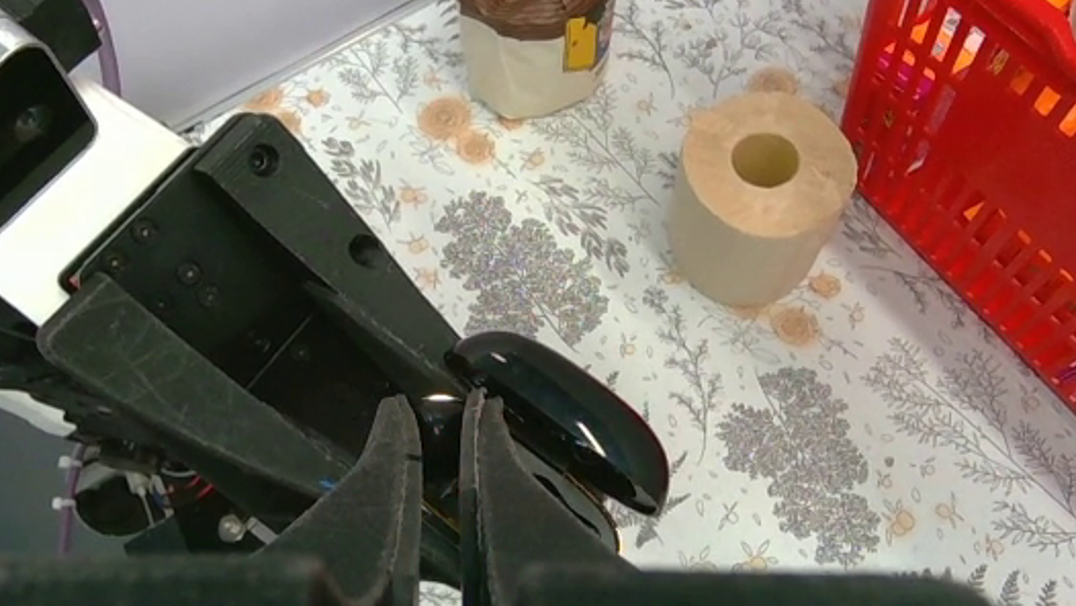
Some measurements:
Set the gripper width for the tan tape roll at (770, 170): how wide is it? That'd be about 10.1 centimeters.
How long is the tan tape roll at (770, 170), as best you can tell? That's around 14.3 centimeters.
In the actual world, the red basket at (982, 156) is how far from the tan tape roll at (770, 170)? Approximately 11.5 centimeters.
